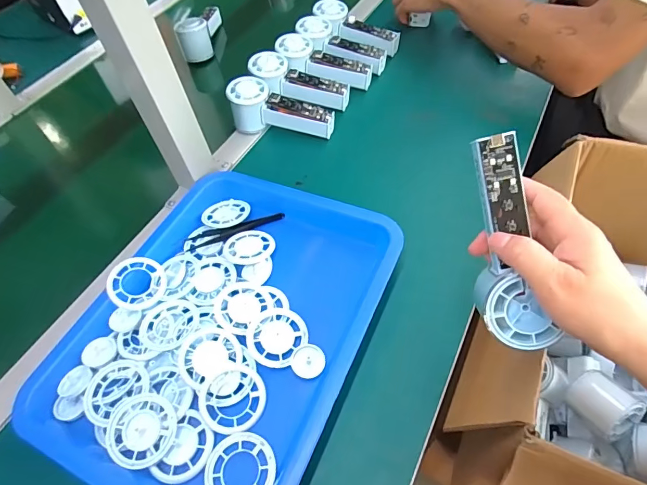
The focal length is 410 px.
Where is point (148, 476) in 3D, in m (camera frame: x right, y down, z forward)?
(-0.144, 0.193, 0.338)

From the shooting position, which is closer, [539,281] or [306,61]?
[539,281]

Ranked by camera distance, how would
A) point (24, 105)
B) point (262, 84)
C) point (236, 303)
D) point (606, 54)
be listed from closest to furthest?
point (236, 303)
point (606, 54)
point (262, 84)
point (24, 105)

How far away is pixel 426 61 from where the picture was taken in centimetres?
67.4

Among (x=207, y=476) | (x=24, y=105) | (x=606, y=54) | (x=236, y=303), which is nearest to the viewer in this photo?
(x=207, y=476)

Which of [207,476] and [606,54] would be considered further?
[606,54]

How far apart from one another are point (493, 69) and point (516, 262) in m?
0.475

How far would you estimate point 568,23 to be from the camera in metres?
0.481

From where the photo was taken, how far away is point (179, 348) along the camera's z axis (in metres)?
0.390

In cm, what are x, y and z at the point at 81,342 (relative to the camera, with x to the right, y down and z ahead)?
(-23.6, 9.8, 40.1)

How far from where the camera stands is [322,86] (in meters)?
0.591

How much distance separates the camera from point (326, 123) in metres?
0.555

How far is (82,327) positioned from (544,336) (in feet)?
1.353

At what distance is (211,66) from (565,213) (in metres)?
0.692

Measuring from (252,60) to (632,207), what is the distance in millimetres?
543

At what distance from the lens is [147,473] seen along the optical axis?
0.340m

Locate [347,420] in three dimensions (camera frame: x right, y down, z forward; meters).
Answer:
(0.021, 0.155, 0.356)

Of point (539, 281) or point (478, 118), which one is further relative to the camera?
point (478, 118)

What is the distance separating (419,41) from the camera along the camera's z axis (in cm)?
70.7

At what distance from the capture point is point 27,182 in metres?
0.629

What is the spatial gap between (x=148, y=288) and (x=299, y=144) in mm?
289

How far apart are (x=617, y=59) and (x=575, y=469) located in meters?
0.444

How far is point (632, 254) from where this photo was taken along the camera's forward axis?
1.891 feet
